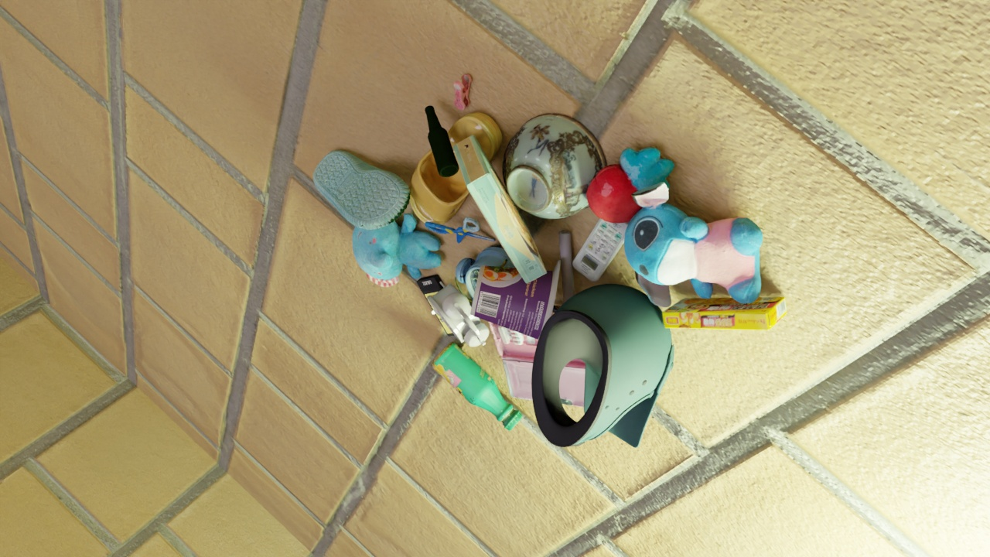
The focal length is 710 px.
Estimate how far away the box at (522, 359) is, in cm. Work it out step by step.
Edges: (488, 323), (583, 406)
Physical size ≈ 22.9 cm
Size in pixels = √((583 - 488)² + (406 - 323)²) = 126 px
Depth = focal length × physical size / size in pixels = 710 × 22.9 / 126 = 129.0 cm
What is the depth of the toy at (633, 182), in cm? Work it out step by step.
Edges: (591, 210), (660, 151)
Physical size ≈ 12.6 cm
Size in pixels = √((660 - 591)² + (210 - 151)²) = 91 px
Depth = focal length × physical size / size in pixels = 710 × 12.6 / 91 = 98.3 cm
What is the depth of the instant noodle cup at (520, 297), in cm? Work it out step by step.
Edges: (472, 301), (555, 301)
Physical size ≈ 13.3 cm
Size in pixels = 555 - 472 = 83 px
Depth = focal length × physical size / size in pixels = 710 × 13.3 / 83 = 113.8 cm
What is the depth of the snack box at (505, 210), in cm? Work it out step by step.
Edges: (458, 140), (538, 278)
Physical size ≈ 23.9 cm
Size in pixels = √((538 - 458)² + (278 - 140)²) = 160 px
Depth = focal length × physical size / size in pixels = 710 × 23.9 / 160 = 106.1 cm
